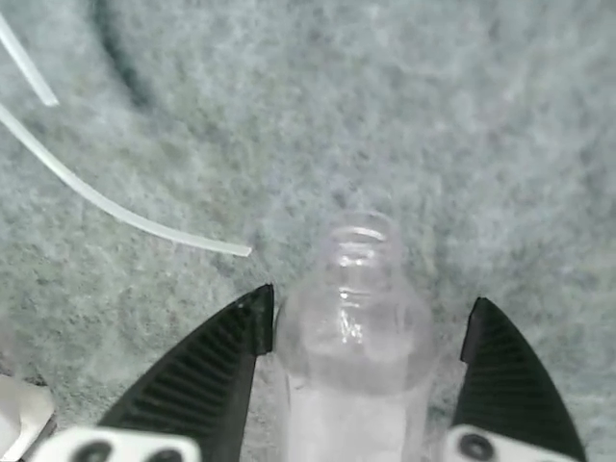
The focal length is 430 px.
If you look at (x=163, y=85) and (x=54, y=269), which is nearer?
(x=163, y=85)

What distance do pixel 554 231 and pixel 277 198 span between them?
7.3 centimetres

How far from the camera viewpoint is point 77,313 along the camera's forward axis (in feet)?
0.521

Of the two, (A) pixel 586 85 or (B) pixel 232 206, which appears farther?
(B) pixel 232 206

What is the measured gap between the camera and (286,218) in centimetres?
12.4

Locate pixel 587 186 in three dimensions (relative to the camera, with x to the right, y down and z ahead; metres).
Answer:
(0.065, -0.011, 0.104)

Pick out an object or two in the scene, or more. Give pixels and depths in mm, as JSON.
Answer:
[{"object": "thin tube", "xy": [144, 222], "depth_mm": 135}, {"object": "capless bottle", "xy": [354, 327], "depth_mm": 120}]

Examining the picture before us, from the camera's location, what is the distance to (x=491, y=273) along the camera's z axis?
0.389 ft

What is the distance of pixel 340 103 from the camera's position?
10.7 cm

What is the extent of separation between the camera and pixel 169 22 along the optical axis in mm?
107

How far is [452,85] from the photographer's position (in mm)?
100

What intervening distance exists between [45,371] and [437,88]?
0.182 meters

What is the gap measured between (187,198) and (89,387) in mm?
103

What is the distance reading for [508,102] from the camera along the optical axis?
9.9 centimetres

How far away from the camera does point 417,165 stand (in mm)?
109

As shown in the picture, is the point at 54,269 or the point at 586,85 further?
the point at 54,269

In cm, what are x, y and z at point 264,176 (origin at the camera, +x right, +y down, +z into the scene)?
(-1.5, -1.5, 12.0)

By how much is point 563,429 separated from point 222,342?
7.4 cm
